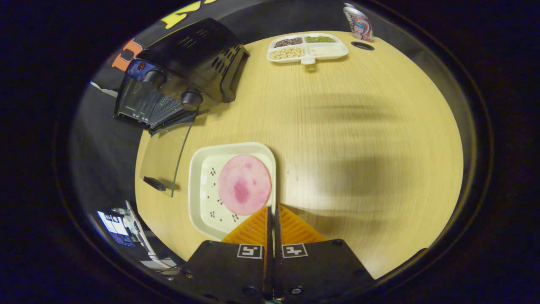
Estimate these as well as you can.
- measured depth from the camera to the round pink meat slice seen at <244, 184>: 16.1 centimetres.
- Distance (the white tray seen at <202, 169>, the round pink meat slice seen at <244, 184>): 9.3 centimetres.
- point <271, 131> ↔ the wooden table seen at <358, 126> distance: 11.1 centimetres.
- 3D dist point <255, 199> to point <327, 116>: 14.4 centimetres.
